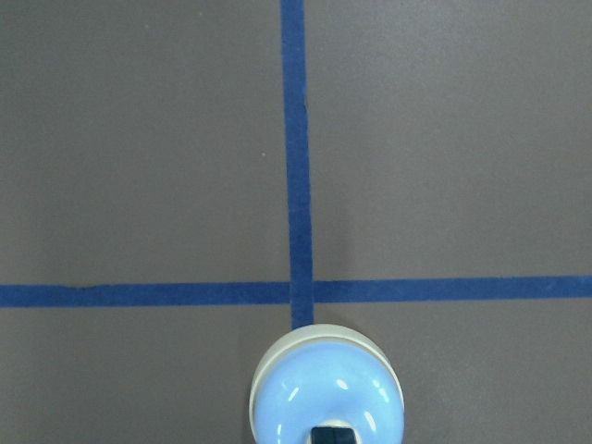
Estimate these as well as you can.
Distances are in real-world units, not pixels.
Measured point to point, the spot at (580, 237) and the spot at (56, 267) are 231 millimeters apart.
The spot at (91, 41) has a depth from the camera of 182 millimeters.
The depth of the spot at (56, 267) is 186 millimeters.
The spot at (475, 64) sits 185 millimeters from the camera.
The spot at (175, 349) has a depth from the camera of 188 millimeters.
